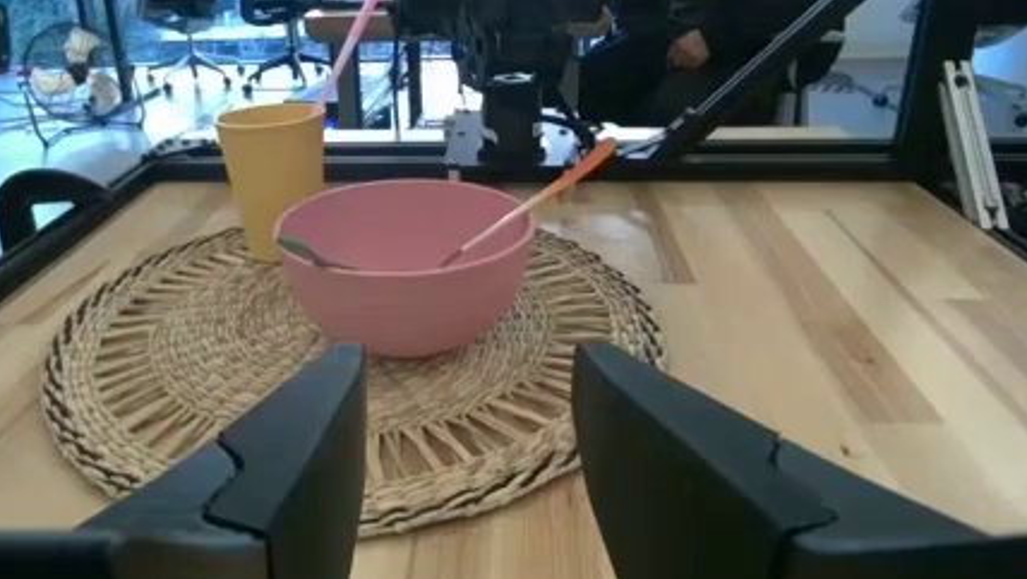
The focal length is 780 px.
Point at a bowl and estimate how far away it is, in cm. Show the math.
Location: (411, 308)
Endpoints: (284, 269), (524, 269)
Size in pixels = 524 - 284 = 240 px
Physical size: about 13.0 cm
Depth = focal length * physical size / size in pixels = 780 * 13.0 / 240 = 42.2 cm
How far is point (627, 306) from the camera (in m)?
0.51
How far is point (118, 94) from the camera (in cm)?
445.5
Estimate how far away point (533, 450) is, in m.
0.38
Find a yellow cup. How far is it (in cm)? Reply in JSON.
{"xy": [267, 133], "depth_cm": 53.2}
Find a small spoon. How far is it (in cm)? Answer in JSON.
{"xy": [293, 246], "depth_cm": 45.1}
